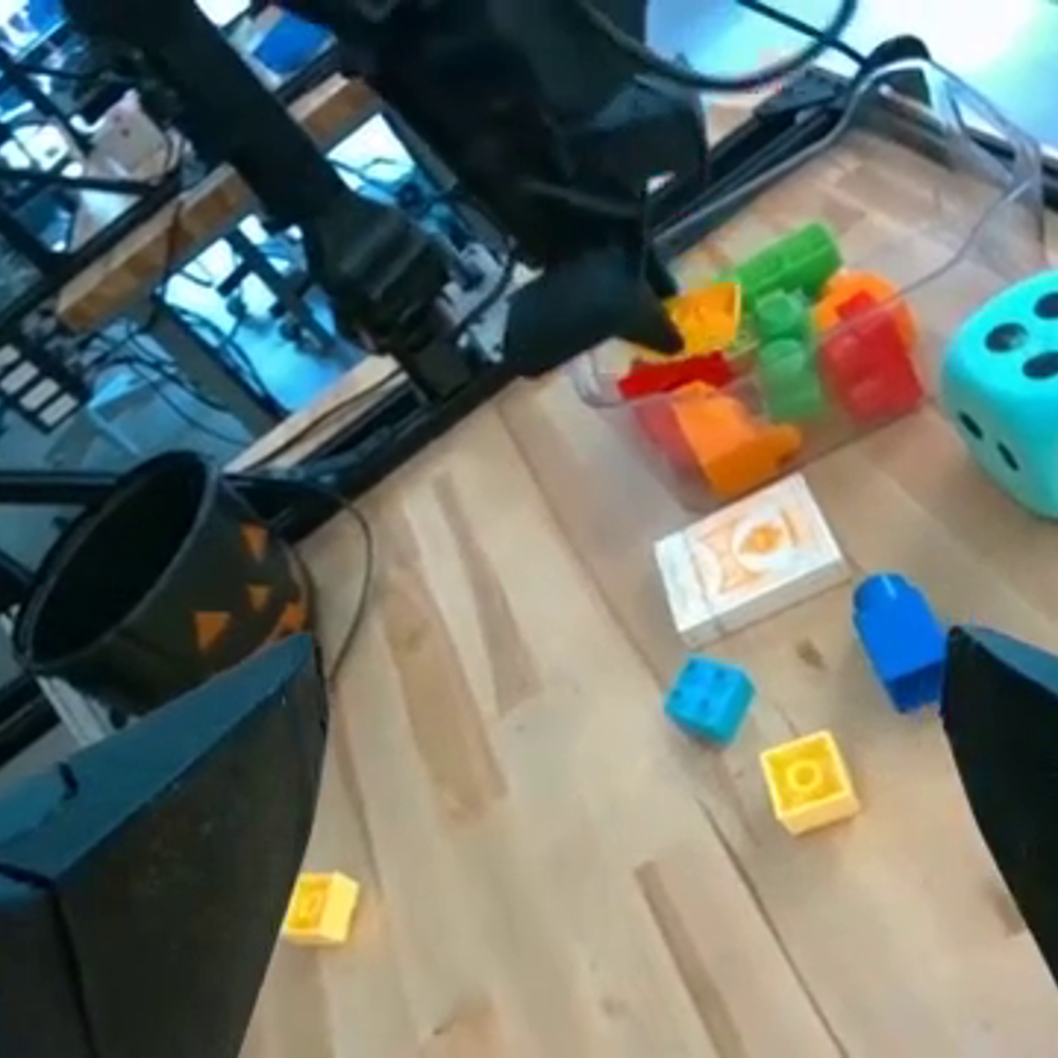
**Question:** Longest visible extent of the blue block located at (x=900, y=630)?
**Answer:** 6.0 cm

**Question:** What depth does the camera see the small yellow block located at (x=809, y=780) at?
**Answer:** 41.6 cm

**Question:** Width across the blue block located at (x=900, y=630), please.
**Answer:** 3.1 cm

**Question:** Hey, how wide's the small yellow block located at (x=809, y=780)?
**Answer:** 3.3 cm

